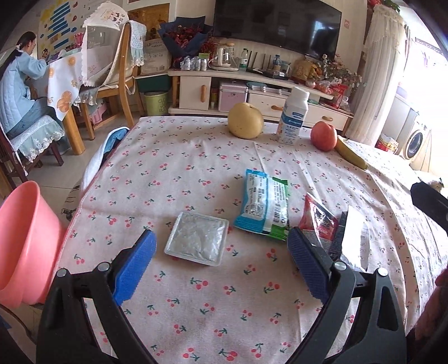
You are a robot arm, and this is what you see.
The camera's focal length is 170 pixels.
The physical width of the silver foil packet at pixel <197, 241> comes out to 0.065 metres.
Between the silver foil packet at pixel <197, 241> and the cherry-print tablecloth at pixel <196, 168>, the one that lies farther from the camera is the cherry-print tablecloth.
